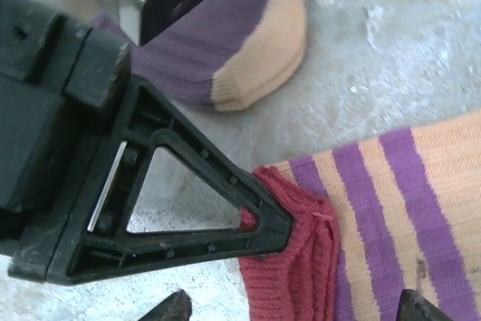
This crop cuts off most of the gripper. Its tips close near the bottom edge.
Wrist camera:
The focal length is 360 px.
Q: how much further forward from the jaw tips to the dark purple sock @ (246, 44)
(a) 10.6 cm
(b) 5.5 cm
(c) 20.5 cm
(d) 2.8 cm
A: (a) 10.6 cm
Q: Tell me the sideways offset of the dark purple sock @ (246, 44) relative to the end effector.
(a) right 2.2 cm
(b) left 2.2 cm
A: (b) left 2.2 cm
